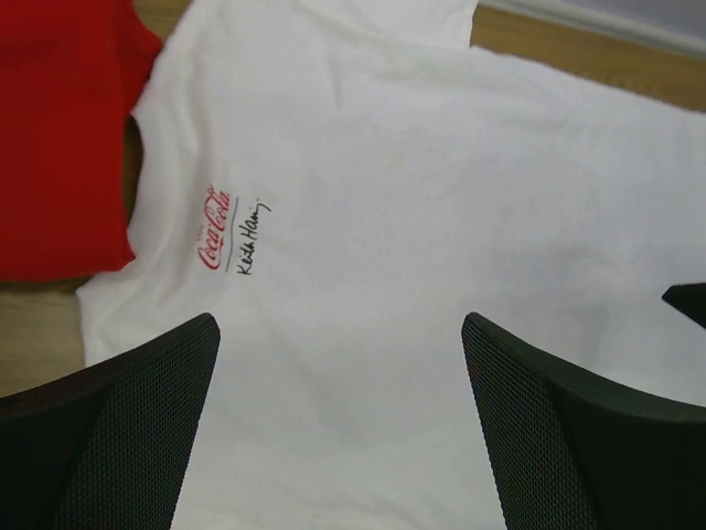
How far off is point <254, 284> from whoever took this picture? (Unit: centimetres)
Approximately 34.5 centimetres.
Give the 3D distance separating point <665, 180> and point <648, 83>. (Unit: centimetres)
The distance is about 12.6 centimetres.
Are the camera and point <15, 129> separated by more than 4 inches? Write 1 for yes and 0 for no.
1
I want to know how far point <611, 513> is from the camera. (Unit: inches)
Around 2.7 inches.
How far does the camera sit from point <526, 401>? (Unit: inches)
Its depth is about 3.8 inches.
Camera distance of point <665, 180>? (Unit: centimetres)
Approximately 51.5 centimetres.
